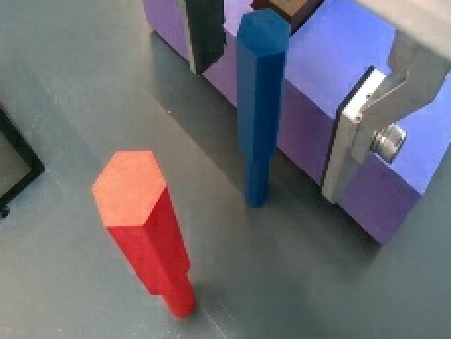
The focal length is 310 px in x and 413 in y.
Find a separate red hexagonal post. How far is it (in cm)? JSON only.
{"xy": [133, 199], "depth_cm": 9.2}
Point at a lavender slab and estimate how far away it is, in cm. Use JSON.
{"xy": [331, 52], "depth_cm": 18.4}
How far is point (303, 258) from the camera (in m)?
0.190
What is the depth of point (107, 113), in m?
0.233
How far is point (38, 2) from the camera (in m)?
0.283
